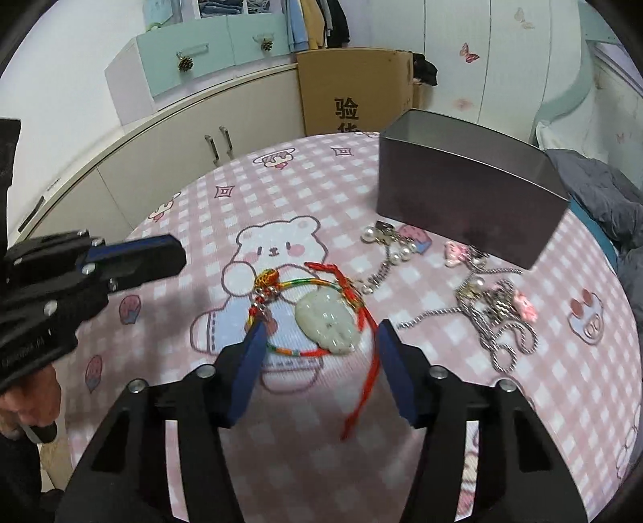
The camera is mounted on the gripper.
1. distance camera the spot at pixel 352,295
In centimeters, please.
~14.8 cm
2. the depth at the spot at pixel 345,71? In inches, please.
~29.7 in
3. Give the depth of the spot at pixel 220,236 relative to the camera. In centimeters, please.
~19.7 cm
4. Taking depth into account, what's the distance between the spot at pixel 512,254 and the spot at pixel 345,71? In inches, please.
~37.6 in
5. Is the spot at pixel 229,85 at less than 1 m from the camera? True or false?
True
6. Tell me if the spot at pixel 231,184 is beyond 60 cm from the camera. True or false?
False
